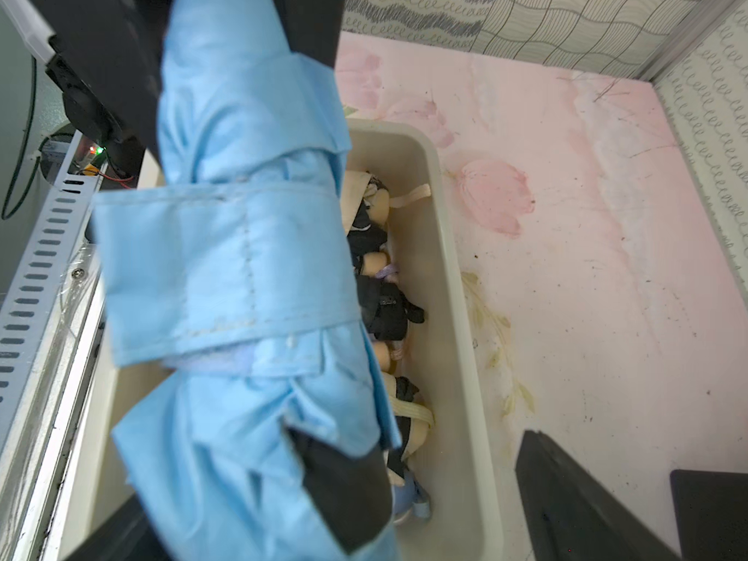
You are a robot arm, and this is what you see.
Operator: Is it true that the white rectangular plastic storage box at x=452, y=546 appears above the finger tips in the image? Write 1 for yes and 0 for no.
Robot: 0
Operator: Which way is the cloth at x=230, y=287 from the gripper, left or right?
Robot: left
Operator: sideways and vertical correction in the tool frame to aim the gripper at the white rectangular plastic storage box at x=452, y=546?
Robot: 0.051 metres to the right, then 0.150 metres down
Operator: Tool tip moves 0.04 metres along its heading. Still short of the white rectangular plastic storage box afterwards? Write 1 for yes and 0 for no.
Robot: 1
